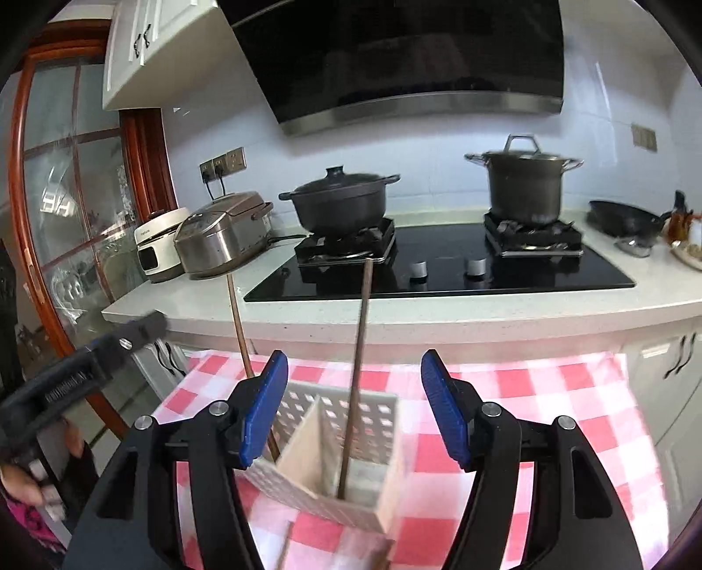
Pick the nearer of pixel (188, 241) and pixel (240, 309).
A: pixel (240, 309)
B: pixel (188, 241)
A: pixel (240, 309)
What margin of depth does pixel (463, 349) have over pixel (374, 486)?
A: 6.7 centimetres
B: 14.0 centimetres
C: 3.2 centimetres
B: 14.0 centimetres
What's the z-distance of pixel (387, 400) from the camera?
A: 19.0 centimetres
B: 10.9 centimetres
A: 19.0 centimetres
